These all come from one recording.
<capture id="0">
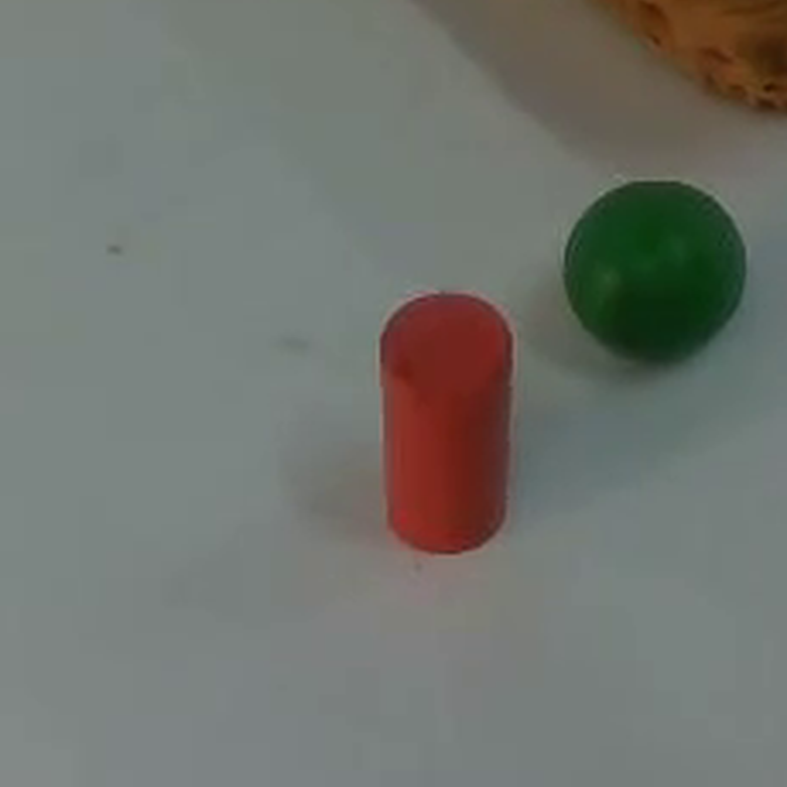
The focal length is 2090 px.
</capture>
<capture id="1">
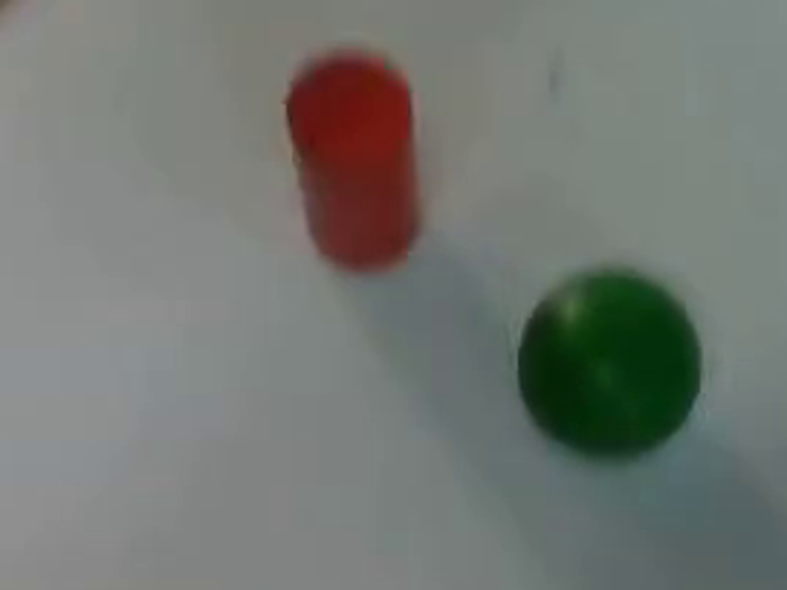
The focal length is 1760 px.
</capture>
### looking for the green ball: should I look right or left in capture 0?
right

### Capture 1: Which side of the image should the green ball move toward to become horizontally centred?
left

